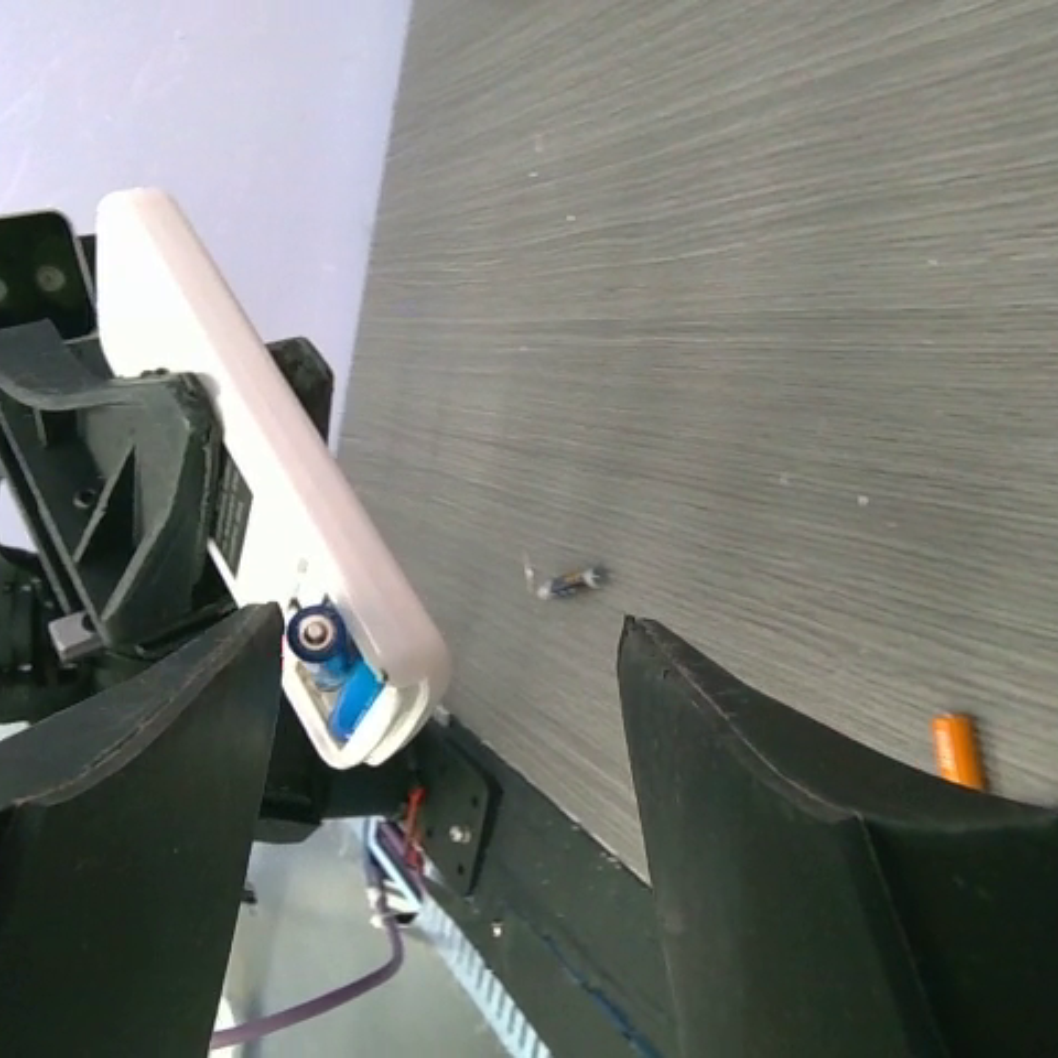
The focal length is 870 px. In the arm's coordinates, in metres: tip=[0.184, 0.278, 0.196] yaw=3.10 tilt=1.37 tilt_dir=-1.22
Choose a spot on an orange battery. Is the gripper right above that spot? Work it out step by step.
Orange battery: pixel (953, 728)
Where the gripper would land: (1042, 678)
Gap right in the picture ≈ -0.021 m
Gap up in the picture ≈ -0.013 m
Picture right, in the arm's axes = (cos(yaw), sin(yaw)) = (cos(3.10), sin(3.10)) = (-0.999, 0.042)
Picture up, in the arm's axes = (-sin(yaw), cos(yaw)) = (-0.042, -0.999)
Move = gap right · picture right + gap up · picture up = -0.021 · (-0.999, 0.042) + (-0.013) · (-0.042, -0.999) = (0.022, 0.012) m
New position = tip + move = (0.184, 0.278) + (0.022, 0.012) = (0.206, 0.290) m
Length of the move = √(0.022² + 0.012²) = 0.025 m
Lined up (within 0.02 m)? 0.025 ≥ 0.02, so no
